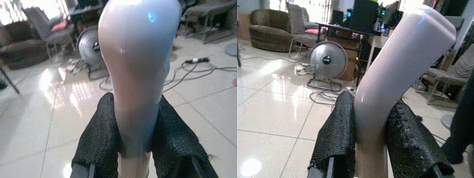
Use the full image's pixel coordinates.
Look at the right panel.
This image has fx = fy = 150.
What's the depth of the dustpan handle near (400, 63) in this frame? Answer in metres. 0.067 metres
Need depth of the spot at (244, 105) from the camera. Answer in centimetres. 109.4 centimetres
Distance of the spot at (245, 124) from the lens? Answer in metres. 0.941 metres
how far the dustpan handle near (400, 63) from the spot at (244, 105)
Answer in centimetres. 133.2 centimetres
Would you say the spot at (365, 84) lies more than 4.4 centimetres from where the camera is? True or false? true
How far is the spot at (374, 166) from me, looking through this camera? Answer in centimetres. 8.7 centimetres
